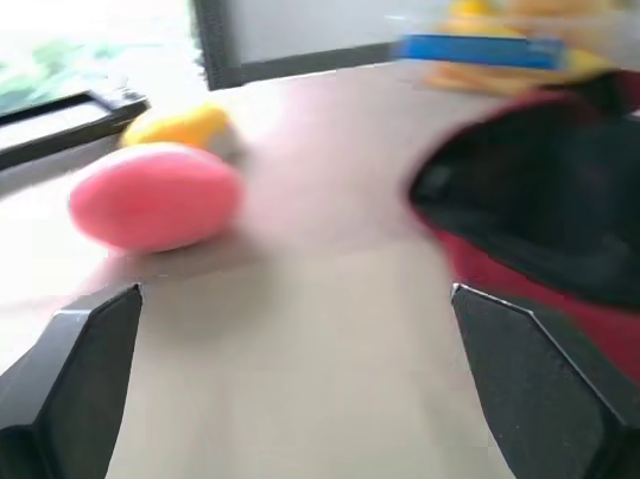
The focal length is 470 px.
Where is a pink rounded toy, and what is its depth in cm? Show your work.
Position in the image: (156, 197)
Endpoints: (68, 207), (241, 188)
Size in pixels = sqrt((241 - 68)^2 + (207 - 188)^2) = 174 px
Real size: about 9.7 cm
Distance = focal length * real size / size in pixels = 470 * 9.7 / 174 = 26.2 cm
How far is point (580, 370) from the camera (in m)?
0.066
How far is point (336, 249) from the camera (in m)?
0.261
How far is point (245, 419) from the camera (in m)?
0.184
